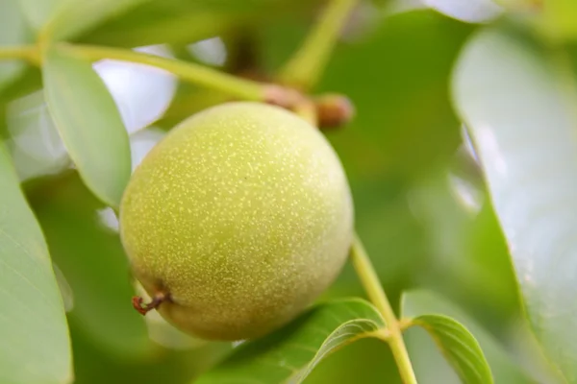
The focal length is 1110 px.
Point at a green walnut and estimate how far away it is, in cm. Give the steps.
Pixel: (238, 221)
Edge pixels: (172, 323), (301, 119)
Size in pixels = √((301 − 172)² + (323 − 119)²) = 241 px
True size ≈ 4.3 cm
Depth = focal length × true size / size in pixels = 1110 × 4.3 / 241 = 19.8 cm
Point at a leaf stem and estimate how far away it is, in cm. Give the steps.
Pixel: (177, 70)
Edge pixels: (62, 43), (267, 93)
Size in pixels = √((267 − 62)² + (93 − 43)²) = 211 px
True size ≈ 4.4 cm
Depth = focal length × true size / size in pixels = 1110 × 4.4 / 211 = 23.1 cm
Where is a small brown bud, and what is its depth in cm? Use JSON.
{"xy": [334, 110], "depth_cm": 25.2}
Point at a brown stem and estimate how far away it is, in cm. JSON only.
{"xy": [150, 304], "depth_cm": 20.0}
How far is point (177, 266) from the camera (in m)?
0.194
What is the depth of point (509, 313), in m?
0.304
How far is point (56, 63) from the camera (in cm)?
21.8
